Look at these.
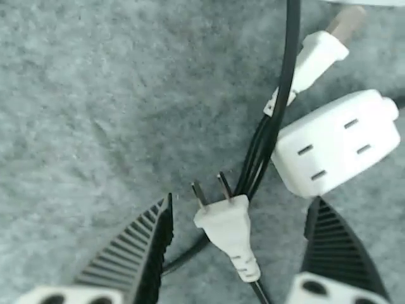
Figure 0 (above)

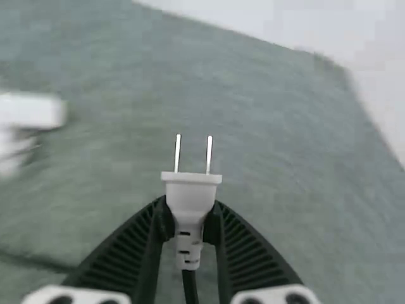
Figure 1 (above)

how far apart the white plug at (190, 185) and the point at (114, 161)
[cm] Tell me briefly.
Somewhere around 15.4 cm.

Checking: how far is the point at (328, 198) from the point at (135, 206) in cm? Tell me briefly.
Roughly 22.5 cm in a straight line.

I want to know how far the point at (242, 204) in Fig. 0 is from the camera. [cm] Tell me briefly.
Roughly 12.3 cm from the viewpoint.

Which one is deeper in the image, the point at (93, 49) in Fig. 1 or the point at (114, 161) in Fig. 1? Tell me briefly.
The farther one is the point at (93, 49) in Fig. 1.

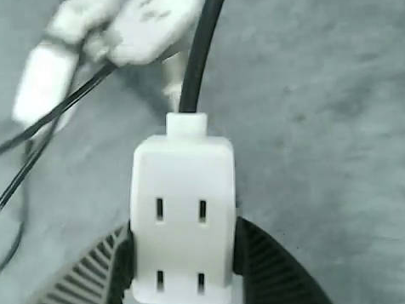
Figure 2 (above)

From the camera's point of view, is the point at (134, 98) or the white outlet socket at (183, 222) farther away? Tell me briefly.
Farther: the point at (134, 98)

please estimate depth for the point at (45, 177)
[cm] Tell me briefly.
It's 26.7 cm away.

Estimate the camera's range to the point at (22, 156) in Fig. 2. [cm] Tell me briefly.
Roughly 26.8 cm.

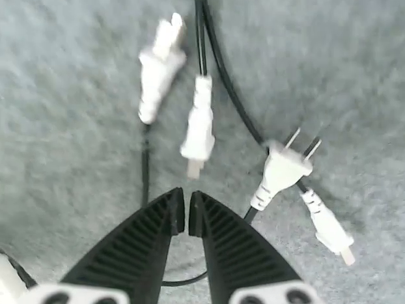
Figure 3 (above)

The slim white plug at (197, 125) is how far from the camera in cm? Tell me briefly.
Approximately 15.2 cm.

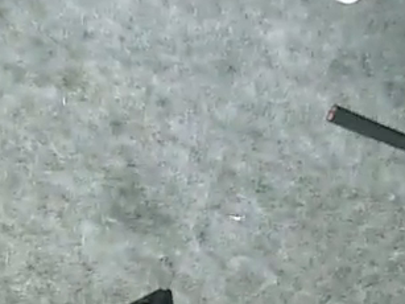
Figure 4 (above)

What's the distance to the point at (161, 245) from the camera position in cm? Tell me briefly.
22.2 cm, roughly.

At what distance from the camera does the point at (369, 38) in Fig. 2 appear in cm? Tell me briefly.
The point at (369, 38) in Fig. 2 sits about 22.5 cm away.

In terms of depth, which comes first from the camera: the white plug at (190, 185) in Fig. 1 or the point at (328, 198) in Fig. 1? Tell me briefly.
The white plug at (190, 185) in Fig. 1 is nearer.

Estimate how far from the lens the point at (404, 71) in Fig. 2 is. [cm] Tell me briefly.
Roughly 22.5 cm.

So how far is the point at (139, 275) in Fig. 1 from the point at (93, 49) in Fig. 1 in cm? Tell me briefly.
It comes to 30.2 cm.

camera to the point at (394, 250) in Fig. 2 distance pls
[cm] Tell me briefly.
24.0 cm from the camera.

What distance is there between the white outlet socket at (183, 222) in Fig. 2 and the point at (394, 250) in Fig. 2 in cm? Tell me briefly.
Around 17.9 cm.

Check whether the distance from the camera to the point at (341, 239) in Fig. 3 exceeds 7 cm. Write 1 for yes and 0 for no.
1

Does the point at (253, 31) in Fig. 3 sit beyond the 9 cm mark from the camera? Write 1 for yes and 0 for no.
1

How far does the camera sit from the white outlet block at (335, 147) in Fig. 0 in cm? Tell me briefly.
The depth is 11.8 cm.

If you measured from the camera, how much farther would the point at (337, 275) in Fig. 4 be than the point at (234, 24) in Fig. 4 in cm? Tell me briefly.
That's about 3.0 cm.

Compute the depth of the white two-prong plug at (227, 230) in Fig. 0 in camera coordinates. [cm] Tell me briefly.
12.4 cm from the camera.

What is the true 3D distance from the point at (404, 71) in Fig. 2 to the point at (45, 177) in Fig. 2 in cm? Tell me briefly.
Straight line: 23.8 cm.

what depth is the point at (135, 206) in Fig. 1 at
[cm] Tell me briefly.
23.4 cm from the camera.

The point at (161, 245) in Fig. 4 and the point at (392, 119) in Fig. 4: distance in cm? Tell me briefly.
Estimated: 9.4 cm.

